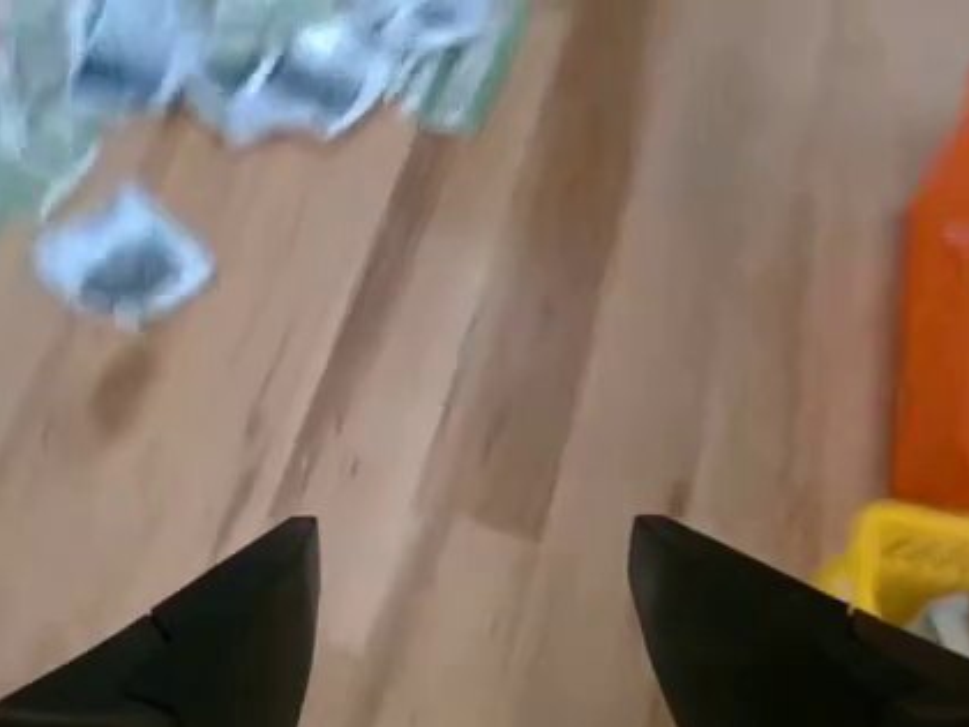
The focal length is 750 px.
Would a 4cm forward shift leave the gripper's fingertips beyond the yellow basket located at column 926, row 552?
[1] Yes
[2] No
[2] No

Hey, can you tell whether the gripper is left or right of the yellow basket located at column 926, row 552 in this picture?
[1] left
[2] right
[1] left

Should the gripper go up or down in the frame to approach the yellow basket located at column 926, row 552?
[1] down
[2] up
[1] down

